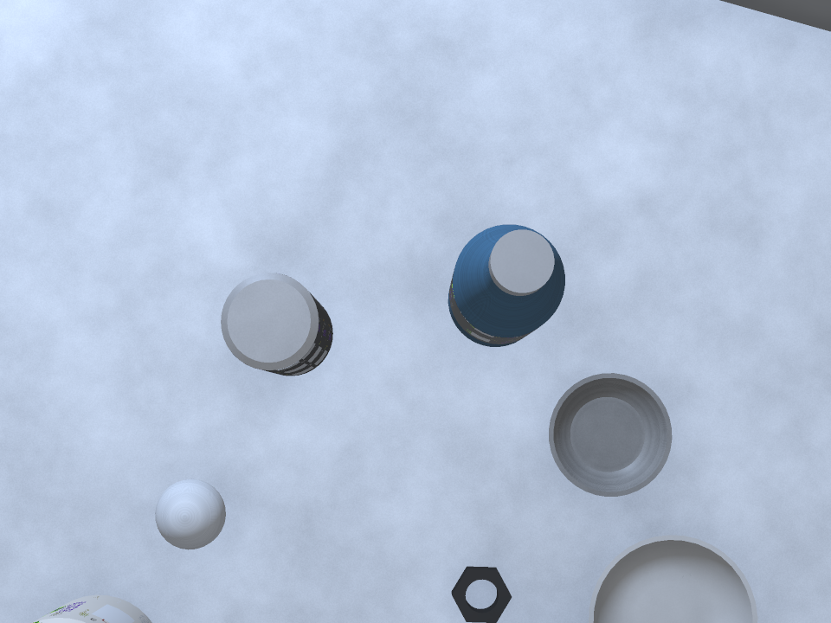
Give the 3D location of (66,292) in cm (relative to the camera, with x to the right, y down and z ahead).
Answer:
(-22.2, -1.2, 88.1)

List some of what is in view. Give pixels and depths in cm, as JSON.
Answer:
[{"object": "can", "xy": [276, 325], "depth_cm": 74.5}, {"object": "bottle", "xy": [505, 285], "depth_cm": 64.9}]

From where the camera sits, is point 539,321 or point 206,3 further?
point 206,3

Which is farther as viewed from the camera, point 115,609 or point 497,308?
point 115,609

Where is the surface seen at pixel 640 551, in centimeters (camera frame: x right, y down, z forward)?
(13.8, 14.8, 85.2)

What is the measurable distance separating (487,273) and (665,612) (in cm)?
29.9

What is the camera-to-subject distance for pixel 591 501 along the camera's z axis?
0.871 metres

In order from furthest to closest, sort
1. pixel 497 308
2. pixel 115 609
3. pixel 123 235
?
pixel 123 235 → pixel 115 609 → pixel 497 308

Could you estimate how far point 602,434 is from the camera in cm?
87.0

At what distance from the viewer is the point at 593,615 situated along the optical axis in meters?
0.841

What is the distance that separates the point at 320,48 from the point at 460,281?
23.6cm

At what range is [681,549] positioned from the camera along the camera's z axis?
0.855 meters

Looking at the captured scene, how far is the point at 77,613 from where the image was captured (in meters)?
0.787

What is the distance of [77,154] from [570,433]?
361mm

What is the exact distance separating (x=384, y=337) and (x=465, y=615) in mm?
179

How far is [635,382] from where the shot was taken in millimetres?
859

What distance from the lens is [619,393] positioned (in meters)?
0.869

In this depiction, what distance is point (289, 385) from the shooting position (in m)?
0.876
